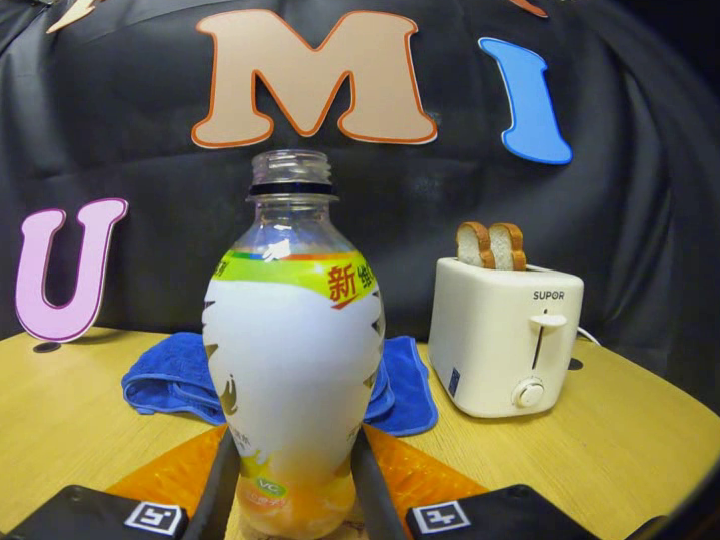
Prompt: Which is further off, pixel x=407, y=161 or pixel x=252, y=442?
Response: pixel x=407, y=161

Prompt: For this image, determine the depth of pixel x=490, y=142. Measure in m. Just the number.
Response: 0.444

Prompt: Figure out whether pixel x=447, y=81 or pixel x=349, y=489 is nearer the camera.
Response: pixel x=349, y=489

